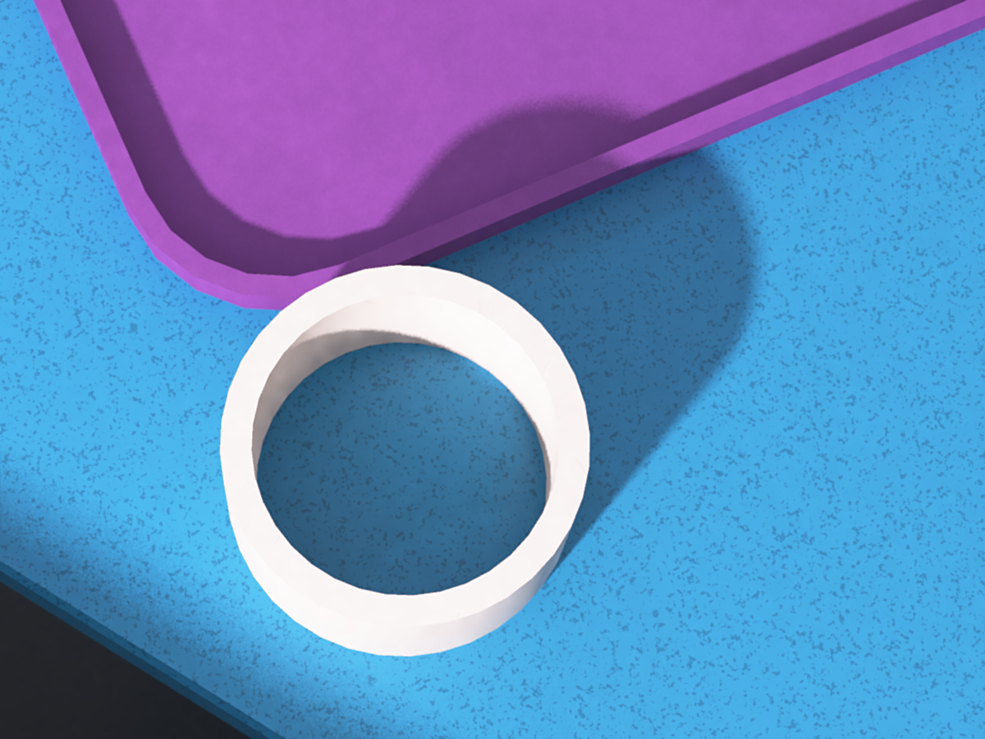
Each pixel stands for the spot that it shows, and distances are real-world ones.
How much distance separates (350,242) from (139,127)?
0.212 ft

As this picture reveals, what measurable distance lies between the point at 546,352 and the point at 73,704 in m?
0.796

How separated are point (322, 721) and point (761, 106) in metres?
0.200

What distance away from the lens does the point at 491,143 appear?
844 millimetres

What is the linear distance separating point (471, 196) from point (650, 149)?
0.049m

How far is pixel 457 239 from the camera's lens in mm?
828

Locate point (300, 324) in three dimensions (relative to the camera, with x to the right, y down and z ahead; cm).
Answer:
(-4.8, -1.1, 78.3)

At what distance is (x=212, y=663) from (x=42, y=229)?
0.410 feet

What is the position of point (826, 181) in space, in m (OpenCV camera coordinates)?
(0.090, -0.051, 0.849)

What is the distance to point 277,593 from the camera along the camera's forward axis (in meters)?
0.796

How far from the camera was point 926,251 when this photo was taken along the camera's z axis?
84.6cm

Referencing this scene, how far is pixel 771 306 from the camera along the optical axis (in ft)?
2.757

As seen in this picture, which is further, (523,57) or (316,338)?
(523,57)

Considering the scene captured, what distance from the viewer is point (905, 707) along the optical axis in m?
0.816

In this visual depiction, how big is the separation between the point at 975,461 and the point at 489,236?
0.465 ft

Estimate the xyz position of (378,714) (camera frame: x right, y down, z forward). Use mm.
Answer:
(-29, 89, 809)

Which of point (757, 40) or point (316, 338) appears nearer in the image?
point (316, 338)

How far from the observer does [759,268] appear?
84.3 centimetres

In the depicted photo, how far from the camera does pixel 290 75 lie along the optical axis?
0.846 metres

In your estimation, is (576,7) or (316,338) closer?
(316,338)

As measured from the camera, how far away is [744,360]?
2.744 ft
